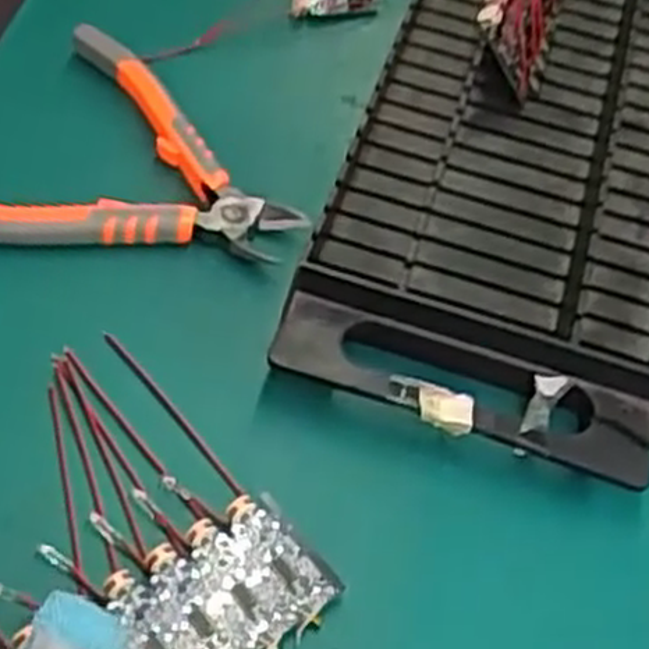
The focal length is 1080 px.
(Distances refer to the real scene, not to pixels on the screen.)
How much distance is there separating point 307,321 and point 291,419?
0.036m

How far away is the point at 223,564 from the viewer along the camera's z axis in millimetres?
328

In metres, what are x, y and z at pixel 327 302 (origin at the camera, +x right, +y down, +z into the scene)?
(0.001, -0.008, 0.392)

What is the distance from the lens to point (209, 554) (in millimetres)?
329

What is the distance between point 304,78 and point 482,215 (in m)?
0.119

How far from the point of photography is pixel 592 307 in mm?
428

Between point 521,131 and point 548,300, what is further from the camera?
point 521,131

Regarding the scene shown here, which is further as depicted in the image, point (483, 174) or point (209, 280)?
point (483, 174)

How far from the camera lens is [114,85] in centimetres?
48.3

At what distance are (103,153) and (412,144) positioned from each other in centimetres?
13.2

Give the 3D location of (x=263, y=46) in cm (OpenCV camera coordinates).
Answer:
(-2.9, -13.1, 51.6)

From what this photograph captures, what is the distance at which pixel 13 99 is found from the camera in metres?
0.422

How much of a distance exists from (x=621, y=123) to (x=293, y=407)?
21.1 cm

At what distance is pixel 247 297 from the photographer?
0.411 meters

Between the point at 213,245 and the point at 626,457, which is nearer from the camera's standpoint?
the point at 626,457

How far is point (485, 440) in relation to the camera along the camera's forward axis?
14.55 inches

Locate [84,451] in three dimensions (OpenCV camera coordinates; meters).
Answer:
(-0.080, 0.042, 0.351)

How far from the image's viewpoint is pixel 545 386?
0.370 metres

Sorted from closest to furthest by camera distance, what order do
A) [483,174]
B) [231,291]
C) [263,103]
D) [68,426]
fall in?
[68,426], [231,291], [483,174], [263,103]

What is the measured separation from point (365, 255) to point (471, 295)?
0.044 meters

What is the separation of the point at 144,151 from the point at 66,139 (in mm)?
35

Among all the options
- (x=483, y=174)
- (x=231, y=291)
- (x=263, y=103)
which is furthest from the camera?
(x=263, y=103)

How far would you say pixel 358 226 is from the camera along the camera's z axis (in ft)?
1.454
